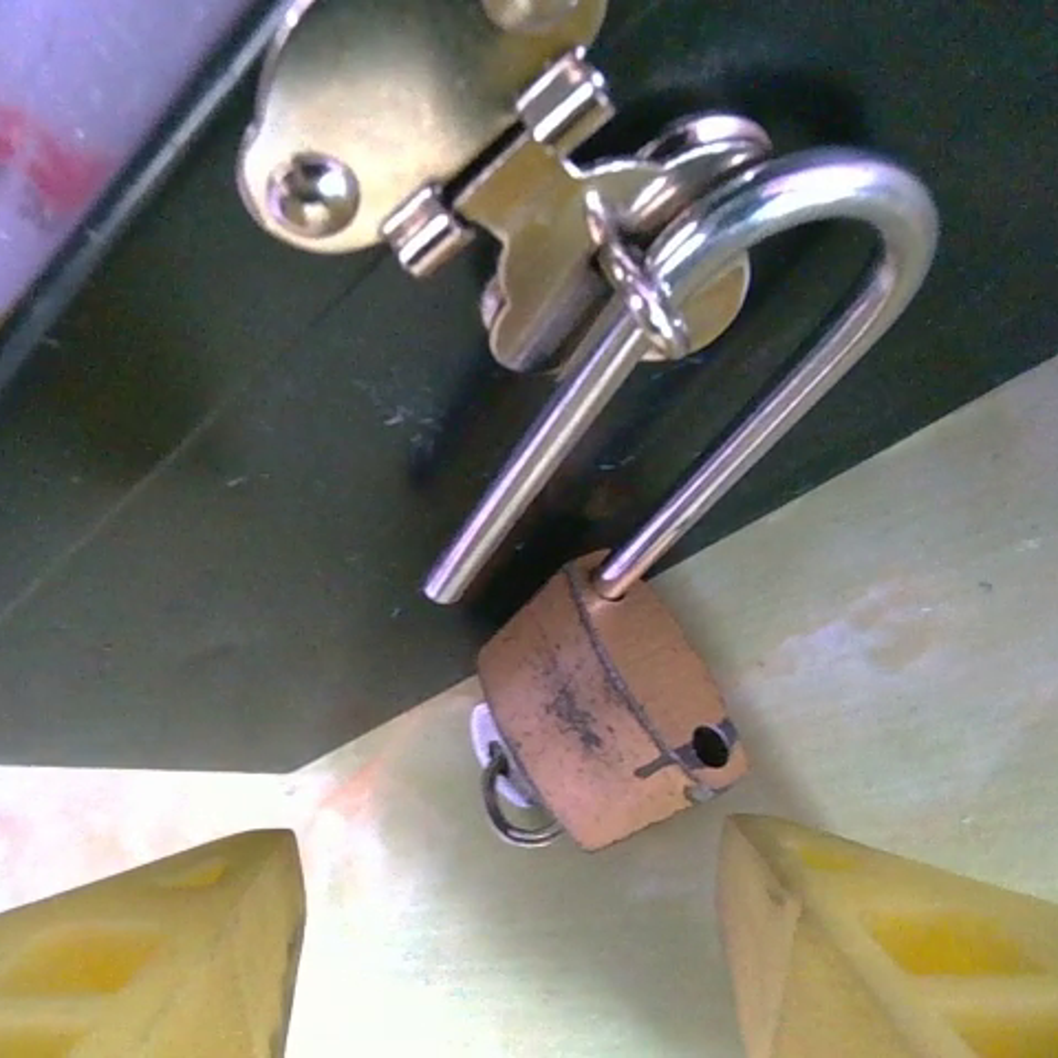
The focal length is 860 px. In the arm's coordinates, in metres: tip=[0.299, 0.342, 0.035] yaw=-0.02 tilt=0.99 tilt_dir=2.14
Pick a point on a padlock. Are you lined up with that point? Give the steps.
Padlock: pixel (609, 717)
Where the gripper would land if it went straight down: (633, 859)
Gap right in the image: about 0.011 m (as if seen from straight overhead; perspective puts the point's pixel left of the landing spot)
Gap up in the image: about 0.015 m
Image right, in the arm's axes = (cos(yaw), sin(yaw)) = (cos(-0.02), sin(-0.02)) = (1.000, -0.020)
Image up, in the arm's axes = (-sin(yaw), cos(yaw)) = (0.020, 1.000)
Move = gap right * image right + gap up * image up = 0.011 * (1.000, -0.020) + 0.015 * (0.020, 1.000) = (0.011, 0.015) m
Target = tip + move = (0.299, 0.342) + (0.011, 0.015) = (0.310, 0.357) m
Distance to move = sqrt(0.011^2 + 0.015^2) = 0.019 m
Lined up (within 0.02 m)? 0.019 < 0.02, so yes
